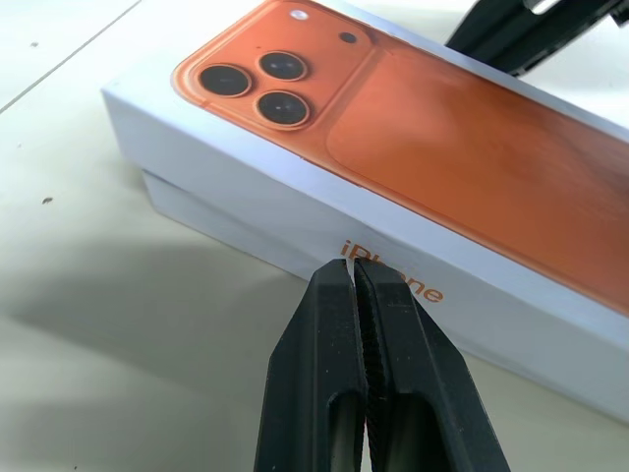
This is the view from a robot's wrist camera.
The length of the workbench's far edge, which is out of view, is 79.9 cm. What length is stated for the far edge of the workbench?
79.9 cm
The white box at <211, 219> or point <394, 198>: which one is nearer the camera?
Point <394, 198>.
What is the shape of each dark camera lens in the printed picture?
Each dark camera lens is round.
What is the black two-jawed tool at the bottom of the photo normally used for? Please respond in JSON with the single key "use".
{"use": "gripping and picking up objects"}
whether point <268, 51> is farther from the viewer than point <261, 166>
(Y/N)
Y.
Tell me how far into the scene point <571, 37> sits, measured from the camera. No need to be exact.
134 mm.
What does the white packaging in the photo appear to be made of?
Cardboard or stiff paperboard
